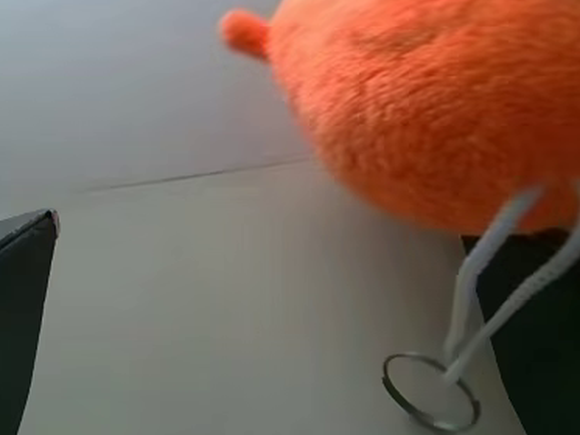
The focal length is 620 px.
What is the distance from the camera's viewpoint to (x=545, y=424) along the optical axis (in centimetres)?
8.5

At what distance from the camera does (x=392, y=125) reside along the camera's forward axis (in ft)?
0.29

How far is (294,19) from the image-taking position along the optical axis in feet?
0.39

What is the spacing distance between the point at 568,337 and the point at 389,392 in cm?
5.2

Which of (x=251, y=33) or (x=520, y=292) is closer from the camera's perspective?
(x=520, y=292)

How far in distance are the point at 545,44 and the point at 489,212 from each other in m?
0.02

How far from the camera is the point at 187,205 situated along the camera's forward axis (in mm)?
168

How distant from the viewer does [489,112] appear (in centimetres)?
8.2

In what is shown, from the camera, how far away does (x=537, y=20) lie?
0.271 feet

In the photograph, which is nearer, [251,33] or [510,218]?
[510,218]

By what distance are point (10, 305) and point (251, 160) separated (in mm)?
100

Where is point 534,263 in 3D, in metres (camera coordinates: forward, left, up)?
(0.089, -0.033, -0.006)

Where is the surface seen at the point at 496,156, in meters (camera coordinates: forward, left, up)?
(0.083, -0.026, 0.008)

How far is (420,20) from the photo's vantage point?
0.09 m

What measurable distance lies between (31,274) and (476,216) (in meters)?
0.06

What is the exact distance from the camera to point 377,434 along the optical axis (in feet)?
0.41

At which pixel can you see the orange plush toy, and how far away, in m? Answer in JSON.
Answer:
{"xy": [506, 61], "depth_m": 0.082}

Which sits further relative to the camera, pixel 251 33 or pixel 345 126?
pixel 251 33
